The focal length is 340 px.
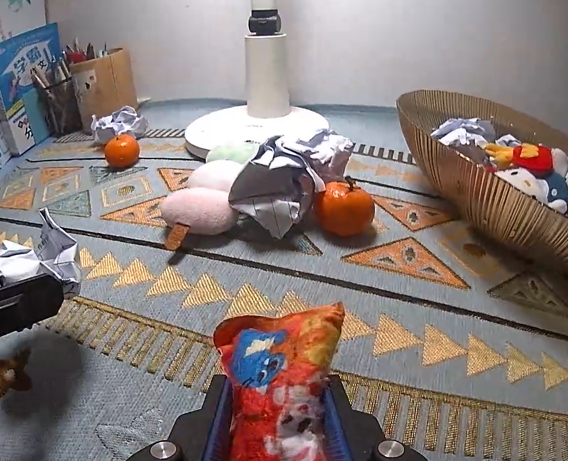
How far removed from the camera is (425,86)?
36.8 cm

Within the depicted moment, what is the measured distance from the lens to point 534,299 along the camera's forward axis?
184 millimetres

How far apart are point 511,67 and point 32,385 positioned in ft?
1.74

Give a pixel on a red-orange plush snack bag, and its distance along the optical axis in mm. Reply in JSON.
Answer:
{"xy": [278, 420], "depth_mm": 93}

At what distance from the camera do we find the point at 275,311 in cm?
17.7

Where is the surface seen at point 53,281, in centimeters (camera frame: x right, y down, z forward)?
(-9.7, 1.7, 11.8)

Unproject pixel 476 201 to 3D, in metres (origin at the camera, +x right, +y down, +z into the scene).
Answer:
(0.117, -0.023, 0.185)

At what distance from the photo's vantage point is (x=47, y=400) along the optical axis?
128mm

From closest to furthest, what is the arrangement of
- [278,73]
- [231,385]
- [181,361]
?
[231,385], [181,361], [278,73]

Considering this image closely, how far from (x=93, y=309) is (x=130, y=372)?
0.06 m

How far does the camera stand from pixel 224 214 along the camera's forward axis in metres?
0.22

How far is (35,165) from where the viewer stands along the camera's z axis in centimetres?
38.5

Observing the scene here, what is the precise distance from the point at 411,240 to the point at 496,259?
69 millimetres

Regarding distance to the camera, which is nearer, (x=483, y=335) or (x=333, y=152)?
(x=483, y=335)

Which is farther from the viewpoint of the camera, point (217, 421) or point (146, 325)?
point (146, 325)

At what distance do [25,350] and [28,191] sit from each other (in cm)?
25.3

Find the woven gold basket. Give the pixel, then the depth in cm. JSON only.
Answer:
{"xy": [490, 195], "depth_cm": 17.1}

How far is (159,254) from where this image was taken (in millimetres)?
217

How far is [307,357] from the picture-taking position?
10.7 centimetres
